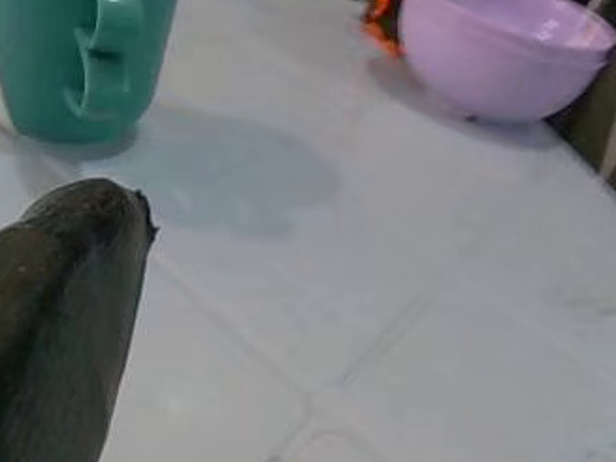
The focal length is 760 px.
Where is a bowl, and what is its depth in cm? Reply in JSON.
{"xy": [503, 42], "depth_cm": 46.2}
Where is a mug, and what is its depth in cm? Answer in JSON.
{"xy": [74, 8], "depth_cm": 27.7}
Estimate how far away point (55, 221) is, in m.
0.080
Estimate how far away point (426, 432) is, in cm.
23.3
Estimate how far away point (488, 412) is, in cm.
25.1
